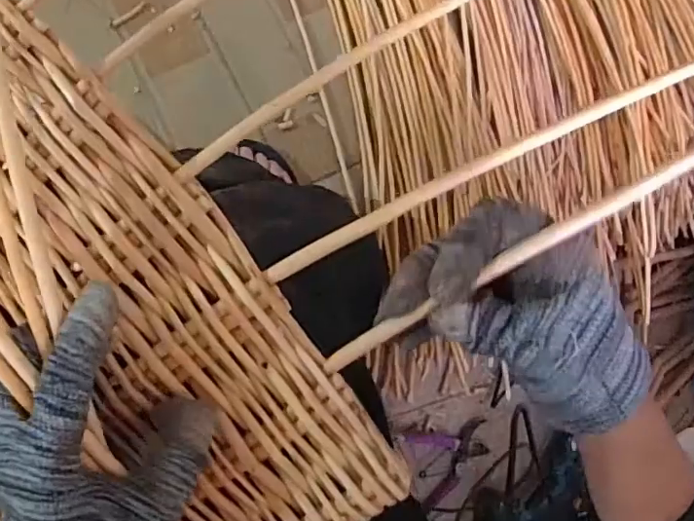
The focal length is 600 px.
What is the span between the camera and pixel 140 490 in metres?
0.21

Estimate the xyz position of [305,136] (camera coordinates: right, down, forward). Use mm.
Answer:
(-47, -151, 729)

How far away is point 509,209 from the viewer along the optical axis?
0.785 ft

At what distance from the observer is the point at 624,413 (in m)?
0.24

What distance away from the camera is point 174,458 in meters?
0.22

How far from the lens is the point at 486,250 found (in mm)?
237

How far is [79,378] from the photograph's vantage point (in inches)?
7.64

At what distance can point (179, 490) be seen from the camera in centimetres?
21.8

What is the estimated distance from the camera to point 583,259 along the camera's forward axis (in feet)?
0.79

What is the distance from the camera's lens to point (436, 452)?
749 millimetres
